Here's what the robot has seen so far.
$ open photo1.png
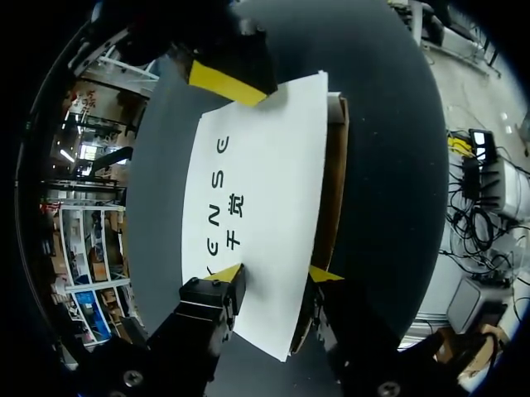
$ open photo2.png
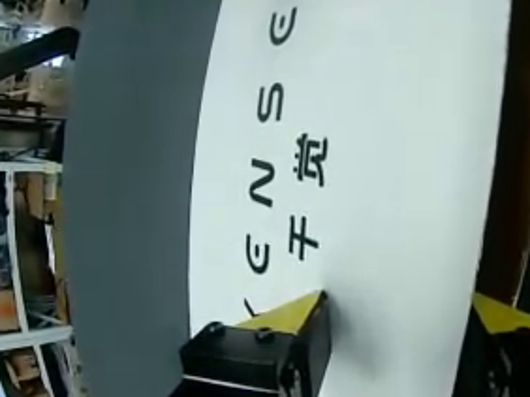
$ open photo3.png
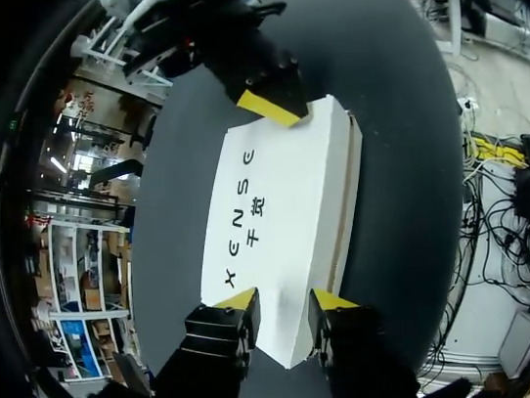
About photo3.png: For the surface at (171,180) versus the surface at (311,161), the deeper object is the surface at (171,180).
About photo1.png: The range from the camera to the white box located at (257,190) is 10.9 cm.
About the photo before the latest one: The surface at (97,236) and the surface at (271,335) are 41.4 cm apart.
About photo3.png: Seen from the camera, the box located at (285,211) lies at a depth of 14.6 cm.
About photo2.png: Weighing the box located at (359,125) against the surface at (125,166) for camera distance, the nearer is the box located at (359,125).
